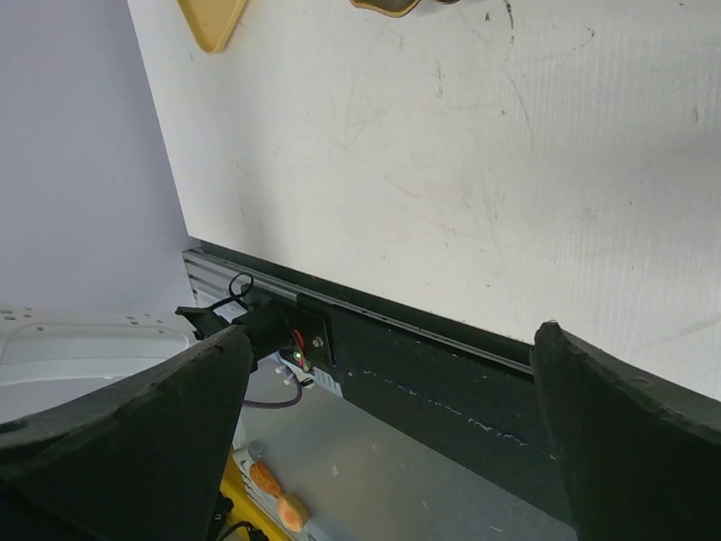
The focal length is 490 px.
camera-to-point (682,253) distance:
27.0 cm.
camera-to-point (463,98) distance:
34.9 cm.
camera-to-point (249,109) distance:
56.6 cm.
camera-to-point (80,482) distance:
7.2 cm.
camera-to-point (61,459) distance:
6.8 cm.
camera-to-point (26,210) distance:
71.8 cm.
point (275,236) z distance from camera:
61.9 cm.
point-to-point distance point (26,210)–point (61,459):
78.7 cm.
